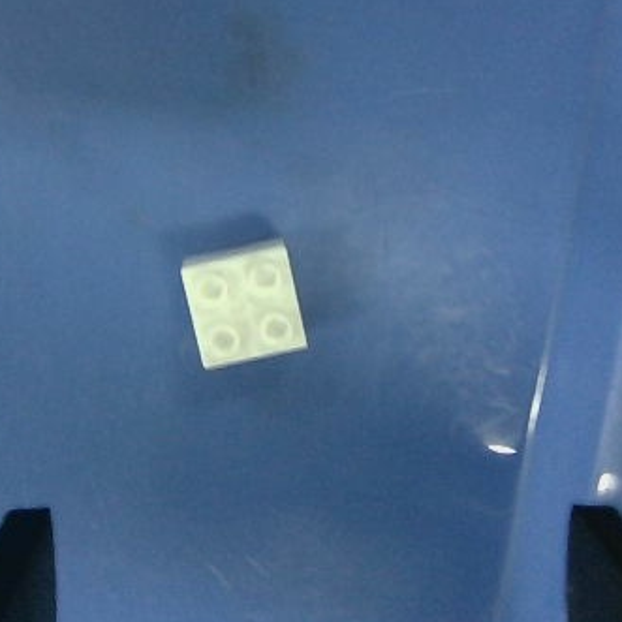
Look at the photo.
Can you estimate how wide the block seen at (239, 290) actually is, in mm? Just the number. 31
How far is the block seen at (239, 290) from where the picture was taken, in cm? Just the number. 25.6
